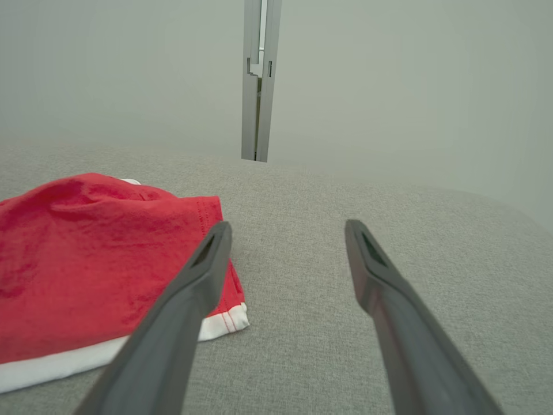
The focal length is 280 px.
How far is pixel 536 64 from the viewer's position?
59.1 centimetres

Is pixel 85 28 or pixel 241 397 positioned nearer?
pixel 241 397

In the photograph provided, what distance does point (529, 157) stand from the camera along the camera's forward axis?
0.686 m

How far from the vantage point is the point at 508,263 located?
0.314 metres

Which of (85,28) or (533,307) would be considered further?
(85,28)

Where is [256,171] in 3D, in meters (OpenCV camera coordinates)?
(-0.029, -0.055, 0.444)

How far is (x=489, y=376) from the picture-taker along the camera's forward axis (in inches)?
7.88

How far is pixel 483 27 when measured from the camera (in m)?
0.577

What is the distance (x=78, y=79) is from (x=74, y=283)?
0.796 m

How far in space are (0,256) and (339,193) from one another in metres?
0.358

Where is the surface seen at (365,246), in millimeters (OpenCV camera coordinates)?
(30, 13, 94)

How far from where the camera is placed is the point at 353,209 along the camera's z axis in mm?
369

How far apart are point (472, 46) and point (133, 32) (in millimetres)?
777

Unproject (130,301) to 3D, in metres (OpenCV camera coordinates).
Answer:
(-0.103, 0.067, 0.201)

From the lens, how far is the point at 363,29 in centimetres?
61.3

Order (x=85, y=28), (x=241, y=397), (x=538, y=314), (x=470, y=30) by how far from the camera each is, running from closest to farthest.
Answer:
(x=241, y=397) → (x=538, y=314) → (x=470, y=30) → (x=85, y=28)

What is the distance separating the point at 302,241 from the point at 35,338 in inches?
8.92

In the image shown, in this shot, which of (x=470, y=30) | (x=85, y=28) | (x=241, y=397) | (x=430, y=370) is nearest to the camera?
(x=430, y=370)

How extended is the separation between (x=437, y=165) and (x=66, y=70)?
1.024 metres

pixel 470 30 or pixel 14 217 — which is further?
pixel 470 30

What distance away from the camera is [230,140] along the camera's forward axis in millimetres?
790

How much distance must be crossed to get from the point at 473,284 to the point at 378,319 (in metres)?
0.264

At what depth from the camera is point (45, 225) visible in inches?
8.34
